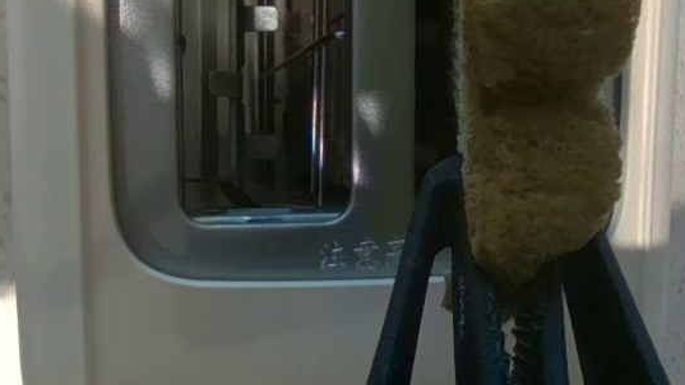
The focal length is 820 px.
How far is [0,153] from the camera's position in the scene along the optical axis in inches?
11.52

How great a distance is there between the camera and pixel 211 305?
5.63 inches

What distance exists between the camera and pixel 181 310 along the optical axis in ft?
0.465

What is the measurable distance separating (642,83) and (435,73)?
4.1 centimetres

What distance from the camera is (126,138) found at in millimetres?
142

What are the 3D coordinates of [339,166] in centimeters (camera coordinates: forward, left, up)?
(15.6, 0.0, 0.5)

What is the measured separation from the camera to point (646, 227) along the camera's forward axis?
158 mm

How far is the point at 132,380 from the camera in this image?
14.2 centimetres

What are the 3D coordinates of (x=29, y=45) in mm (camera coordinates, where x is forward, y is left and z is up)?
(138, 49, 23)

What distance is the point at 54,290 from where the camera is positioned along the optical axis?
0.140 metres

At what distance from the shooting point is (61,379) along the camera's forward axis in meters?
0.141
